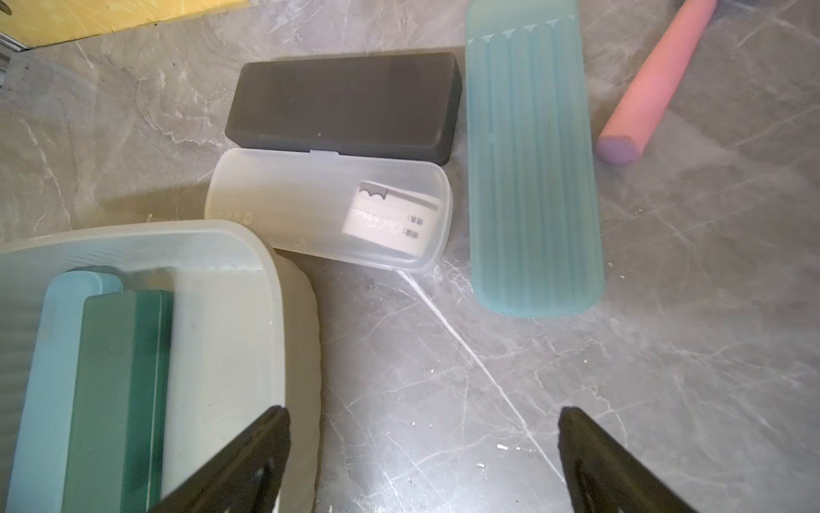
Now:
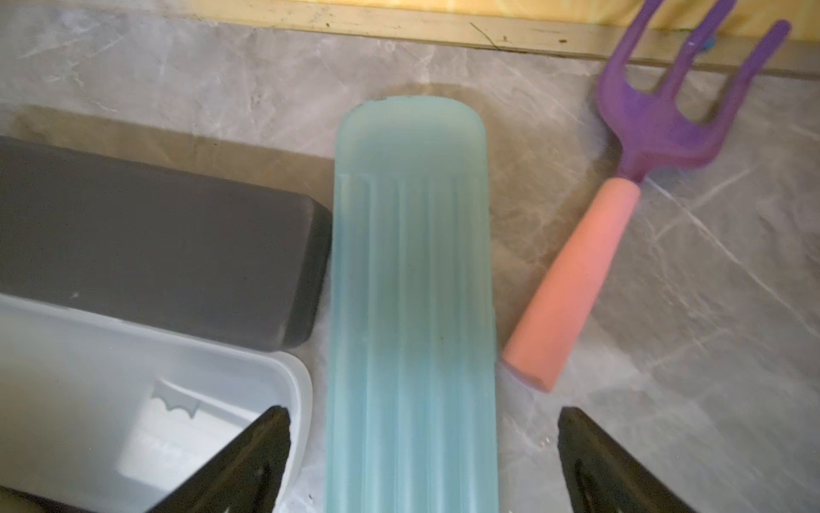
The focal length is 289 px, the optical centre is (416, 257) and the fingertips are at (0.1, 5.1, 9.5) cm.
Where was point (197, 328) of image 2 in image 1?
[383, 146]
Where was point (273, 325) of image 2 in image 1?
[433, 131]
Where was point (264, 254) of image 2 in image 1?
[424, 93]
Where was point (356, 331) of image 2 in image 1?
[486, 136]
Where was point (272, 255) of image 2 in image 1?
[429, 93]
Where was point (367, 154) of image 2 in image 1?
[486, 21]
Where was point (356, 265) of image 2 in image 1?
[482, 98]
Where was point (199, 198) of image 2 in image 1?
[381, 72]
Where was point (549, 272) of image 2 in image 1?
[635, 81]
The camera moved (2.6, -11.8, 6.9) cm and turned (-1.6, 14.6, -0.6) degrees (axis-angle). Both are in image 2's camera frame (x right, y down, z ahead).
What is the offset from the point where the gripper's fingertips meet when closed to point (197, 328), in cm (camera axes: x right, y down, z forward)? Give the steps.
Match in image 1: (383, 146)
Lens distortion: small, but non-square pixels can throw off triangulation
Depth by eye ≈ 13.4 cm
Right of the camera ≈ -10.3 cm
Down from the camera ≈ 3.1 cm
Offset = (right, down, depth) − fingertips = (-10.3, 3.1, 13.4) − (0.1, 5.1, 9.5) = (-10.4, -2.0, 3.9) cm
Between the fingers? no
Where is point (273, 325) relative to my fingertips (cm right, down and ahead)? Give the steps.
Match in image 1: (433, 131)
Lens distortion: small, but non-square pixels can throw off triangulation
Depth by eye ≈ 13.3 cm
Right of the camera ≈ -6.6 cm
Down from the camera ≈ 2.9 cm
Offset = (right, down, depth) − fingertips = (-6.6, 2.9, 13.3) − (0.1, 5.1, 9.5) = (-6.7, -2.2, 3.8) cm
Between the fingers? no
